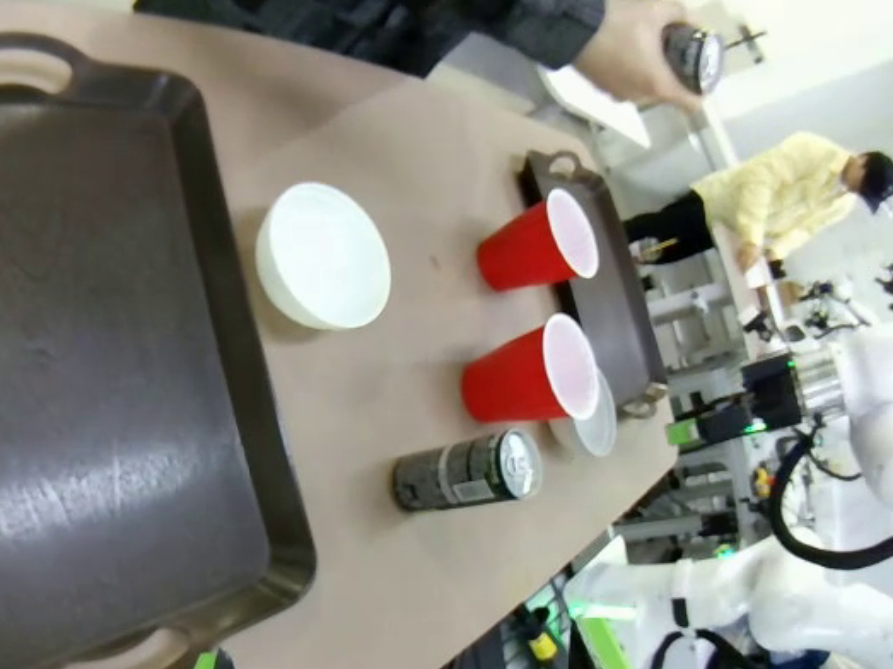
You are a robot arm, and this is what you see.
### If I poke the tray @ column 60, row 478 on its left side, will it slide toward the centre of the photo?
(A) yes (B) no
(A) yes

### Scanning this image left to right, as in English, would you reach the tray @ column 60, row 478 before or after the centre?
(A) before (B) after
(A) before

